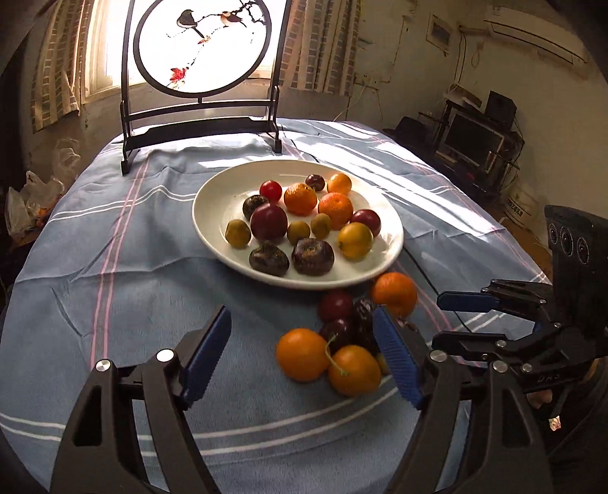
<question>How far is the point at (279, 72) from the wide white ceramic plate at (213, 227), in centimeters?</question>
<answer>Roughly 42.1 centimeters in a straight line.</answer>
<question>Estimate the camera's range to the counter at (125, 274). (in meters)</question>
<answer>Roughly 0.195 meters.</answer>
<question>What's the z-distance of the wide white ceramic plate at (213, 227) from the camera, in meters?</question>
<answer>0.248 meters or so.</answer>
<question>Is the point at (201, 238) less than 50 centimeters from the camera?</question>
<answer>Yes</answer>
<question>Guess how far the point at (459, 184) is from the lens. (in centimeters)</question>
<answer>I'd estimate 94.0 centimeters.</answer>
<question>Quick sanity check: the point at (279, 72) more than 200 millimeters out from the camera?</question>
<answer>Yes</answer>
